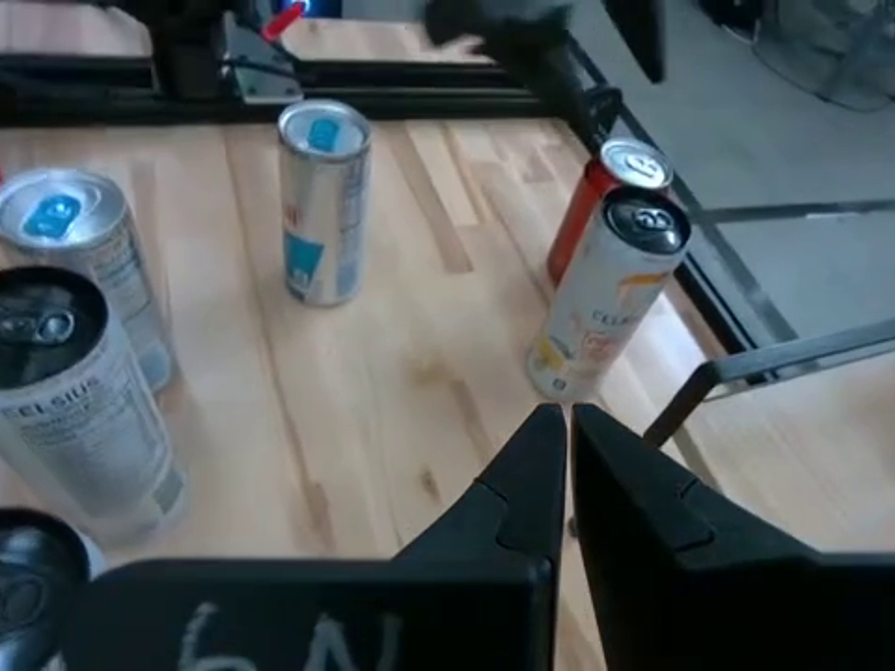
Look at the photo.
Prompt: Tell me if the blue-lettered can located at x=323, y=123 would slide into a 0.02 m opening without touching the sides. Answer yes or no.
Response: no

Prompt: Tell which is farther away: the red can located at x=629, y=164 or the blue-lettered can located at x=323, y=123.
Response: the red can

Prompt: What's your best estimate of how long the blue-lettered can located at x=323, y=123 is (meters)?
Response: 0.137 m

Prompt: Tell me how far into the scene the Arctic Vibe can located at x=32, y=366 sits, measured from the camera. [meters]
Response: 0.202 m

